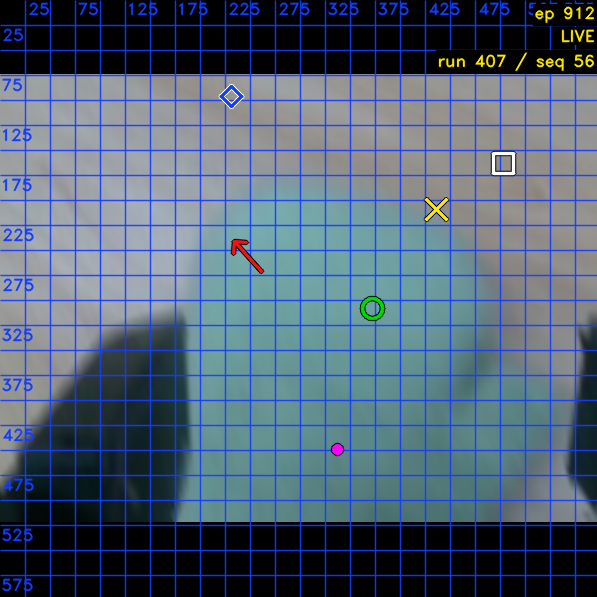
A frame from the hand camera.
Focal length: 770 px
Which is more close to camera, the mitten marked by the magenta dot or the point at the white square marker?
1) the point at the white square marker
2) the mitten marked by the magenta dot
2

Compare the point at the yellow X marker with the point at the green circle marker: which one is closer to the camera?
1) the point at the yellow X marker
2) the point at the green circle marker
2

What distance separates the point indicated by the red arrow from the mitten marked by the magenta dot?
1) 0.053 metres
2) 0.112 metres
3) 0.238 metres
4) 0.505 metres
1

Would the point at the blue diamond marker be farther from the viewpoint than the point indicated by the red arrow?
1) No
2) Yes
2

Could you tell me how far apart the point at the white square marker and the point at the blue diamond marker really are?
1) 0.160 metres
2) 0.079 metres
2

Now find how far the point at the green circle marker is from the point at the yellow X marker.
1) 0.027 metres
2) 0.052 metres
2

